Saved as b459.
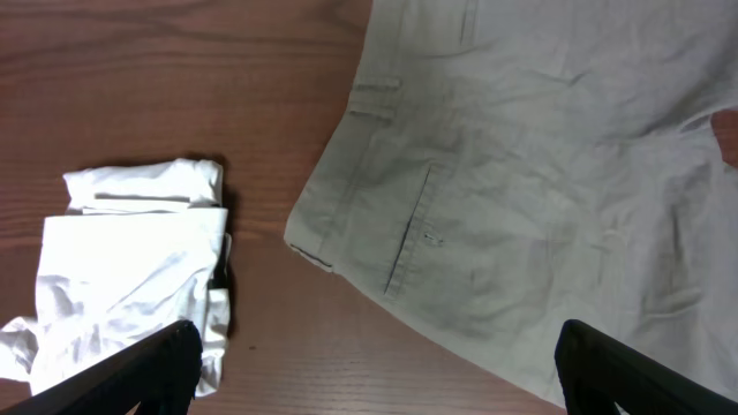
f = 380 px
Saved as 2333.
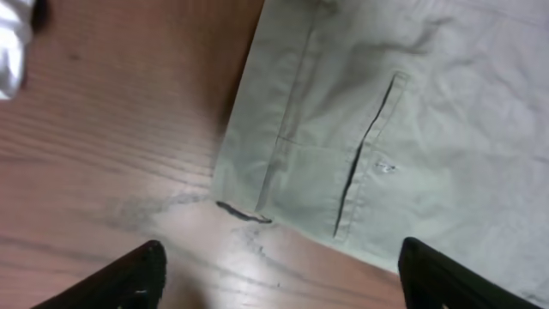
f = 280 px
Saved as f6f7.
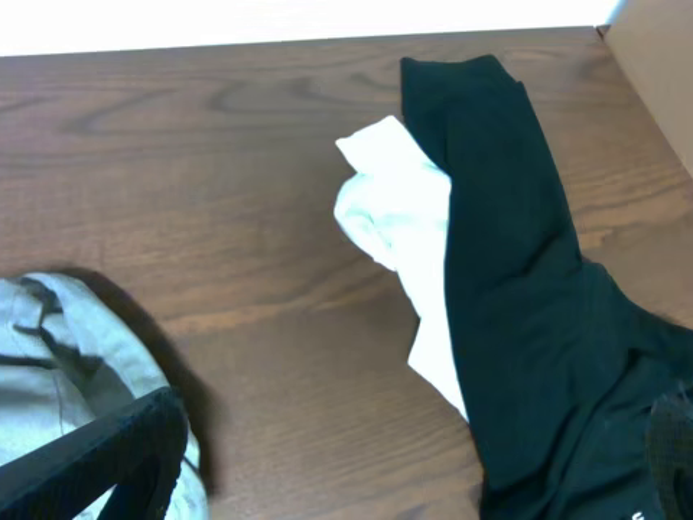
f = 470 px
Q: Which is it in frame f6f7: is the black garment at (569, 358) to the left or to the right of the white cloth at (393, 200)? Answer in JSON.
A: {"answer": "right"}
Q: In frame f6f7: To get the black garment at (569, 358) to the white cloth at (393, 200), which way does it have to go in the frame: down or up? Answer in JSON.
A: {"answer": "up"}
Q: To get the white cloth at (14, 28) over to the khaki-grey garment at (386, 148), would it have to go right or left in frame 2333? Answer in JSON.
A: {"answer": "right"}
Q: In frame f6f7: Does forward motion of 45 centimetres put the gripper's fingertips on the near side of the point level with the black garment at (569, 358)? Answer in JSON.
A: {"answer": false}
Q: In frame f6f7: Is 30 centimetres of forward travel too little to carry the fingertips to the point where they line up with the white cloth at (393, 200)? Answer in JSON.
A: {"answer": true}
